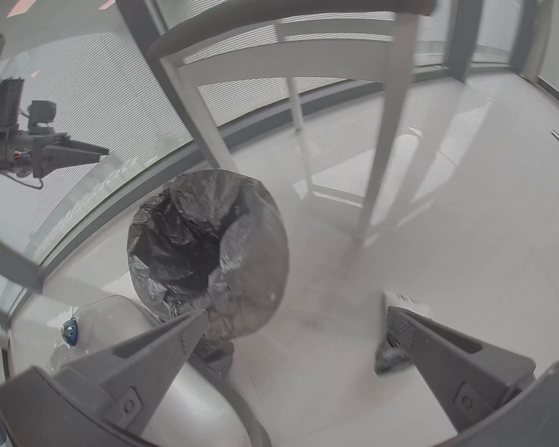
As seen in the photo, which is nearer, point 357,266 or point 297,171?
point 357,266

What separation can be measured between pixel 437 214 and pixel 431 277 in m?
0.17

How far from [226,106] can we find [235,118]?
56 millimetres

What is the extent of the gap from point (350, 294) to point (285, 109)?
0.65 meters

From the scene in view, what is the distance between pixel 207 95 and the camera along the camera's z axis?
22.72 inches

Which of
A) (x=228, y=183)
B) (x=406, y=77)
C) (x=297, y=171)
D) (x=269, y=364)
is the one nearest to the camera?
(x=406, y=77)

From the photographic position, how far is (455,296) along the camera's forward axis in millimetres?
300

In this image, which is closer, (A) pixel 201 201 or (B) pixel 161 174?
(A) pixel 201 201

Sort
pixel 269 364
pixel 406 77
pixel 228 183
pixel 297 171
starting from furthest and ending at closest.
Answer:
pixel 297 171 → pixel 269 364 → pixel 228 183 → pixel 406 77

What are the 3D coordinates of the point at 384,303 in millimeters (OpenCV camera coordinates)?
(218, 171, 348)

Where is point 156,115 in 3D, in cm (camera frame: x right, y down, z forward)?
(-45.3, -38.6, 56.3)

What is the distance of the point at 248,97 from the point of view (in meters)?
0.63

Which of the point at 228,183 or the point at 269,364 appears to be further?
the point at 269,364

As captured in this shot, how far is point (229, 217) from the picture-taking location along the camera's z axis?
0.27m

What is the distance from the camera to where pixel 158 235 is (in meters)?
0.28

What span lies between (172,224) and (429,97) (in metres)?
1.06

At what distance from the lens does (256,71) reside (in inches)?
7.02

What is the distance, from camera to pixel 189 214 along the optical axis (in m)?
0.29

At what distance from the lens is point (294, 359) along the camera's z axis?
0.34 m

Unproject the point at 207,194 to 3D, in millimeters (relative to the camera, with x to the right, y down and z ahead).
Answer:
(-112, -45, 285)

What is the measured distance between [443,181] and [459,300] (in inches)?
13.01

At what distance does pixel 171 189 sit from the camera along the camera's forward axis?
29.4 centimetres

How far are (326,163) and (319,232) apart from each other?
22.9 centimetres
